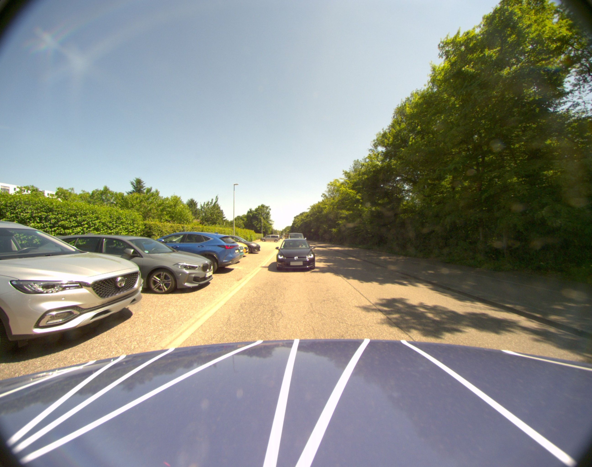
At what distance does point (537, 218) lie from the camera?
290 inches

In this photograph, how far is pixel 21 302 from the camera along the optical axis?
2.29 m

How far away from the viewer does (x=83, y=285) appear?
2844mm

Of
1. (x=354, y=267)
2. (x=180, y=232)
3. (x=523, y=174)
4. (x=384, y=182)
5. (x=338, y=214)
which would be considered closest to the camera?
(x=523, y=174)

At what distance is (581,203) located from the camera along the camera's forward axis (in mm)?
5845

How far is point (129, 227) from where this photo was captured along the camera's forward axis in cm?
1060

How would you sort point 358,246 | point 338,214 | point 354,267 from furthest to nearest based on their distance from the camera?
point 338,214 → point 358,246 → point 354,267

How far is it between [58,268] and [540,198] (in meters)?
13.2

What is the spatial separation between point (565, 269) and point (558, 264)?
226mm

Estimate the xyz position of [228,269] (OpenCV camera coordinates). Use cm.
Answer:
(-277, 136, 836)

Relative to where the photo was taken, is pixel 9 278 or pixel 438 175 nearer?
pixel 9 278

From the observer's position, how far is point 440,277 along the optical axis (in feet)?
30.3

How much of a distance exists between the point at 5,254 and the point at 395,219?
23870 millimetres

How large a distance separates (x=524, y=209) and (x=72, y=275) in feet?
42.6

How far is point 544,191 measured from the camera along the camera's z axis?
7598mm

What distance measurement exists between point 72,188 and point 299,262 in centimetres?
4065

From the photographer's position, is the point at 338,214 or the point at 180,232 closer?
the point at 180,232

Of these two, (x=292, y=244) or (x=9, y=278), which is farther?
(x=292, y=244)

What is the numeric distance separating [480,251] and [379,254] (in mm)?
9249

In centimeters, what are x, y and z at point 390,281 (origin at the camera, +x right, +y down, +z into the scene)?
(389, 189, 866)

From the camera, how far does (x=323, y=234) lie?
2342 inches

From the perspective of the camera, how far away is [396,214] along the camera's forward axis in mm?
21713

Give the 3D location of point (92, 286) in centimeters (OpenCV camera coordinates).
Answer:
(-287, 71, 291)
